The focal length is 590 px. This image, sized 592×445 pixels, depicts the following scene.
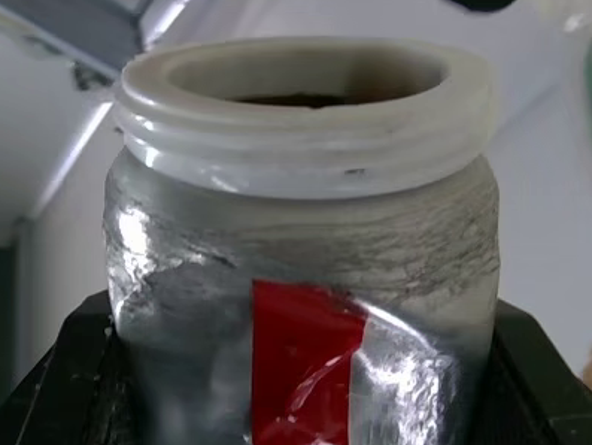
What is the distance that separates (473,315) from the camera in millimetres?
68

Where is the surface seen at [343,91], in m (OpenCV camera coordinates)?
(0.006, -0.017, 0.078)

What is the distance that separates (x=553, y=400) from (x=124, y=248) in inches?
1.98

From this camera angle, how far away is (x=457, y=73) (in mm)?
67

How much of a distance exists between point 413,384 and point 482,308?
1.2 centimetres

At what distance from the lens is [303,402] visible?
65mm

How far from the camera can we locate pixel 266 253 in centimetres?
5.9

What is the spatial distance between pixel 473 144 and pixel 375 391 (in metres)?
0.029

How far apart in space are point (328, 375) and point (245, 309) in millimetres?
12

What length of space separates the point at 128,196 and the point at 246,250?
0.016 m

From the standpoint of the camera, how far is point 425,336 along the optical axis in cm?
6.5

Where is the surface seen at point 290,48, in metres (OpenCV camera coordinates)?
(-0.001, -0.022, 0.076)

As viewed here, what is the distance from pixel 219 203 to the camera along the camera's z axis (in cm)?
6.0

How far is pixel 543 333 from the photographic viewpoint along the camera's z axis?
0.078 meters

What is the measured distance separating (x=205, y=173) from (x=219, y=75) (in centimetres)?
1.9

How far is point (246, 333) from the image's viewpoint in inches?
2.46

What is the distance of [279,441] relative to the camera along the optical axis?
68 mm

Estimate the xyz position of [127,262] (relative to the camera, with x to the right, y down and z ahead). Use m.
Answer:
(-0.019, 0.004, 0.065)
